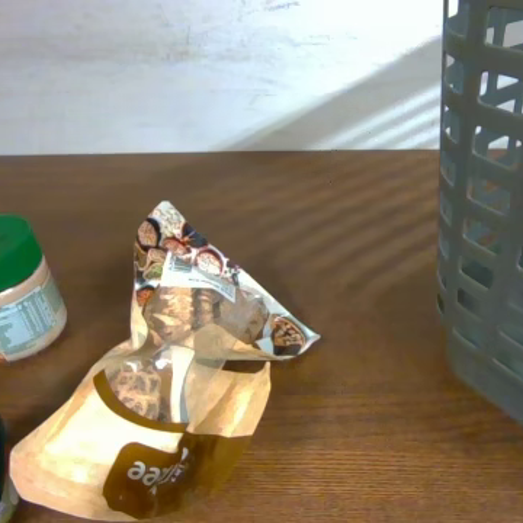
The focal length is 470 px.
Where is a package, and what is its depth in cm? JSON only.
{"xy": [134, 451], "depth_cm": 21.5}
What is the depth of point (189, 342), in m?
0.271
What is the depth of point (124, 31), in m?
0.536
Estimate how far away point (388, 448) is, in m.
0.270
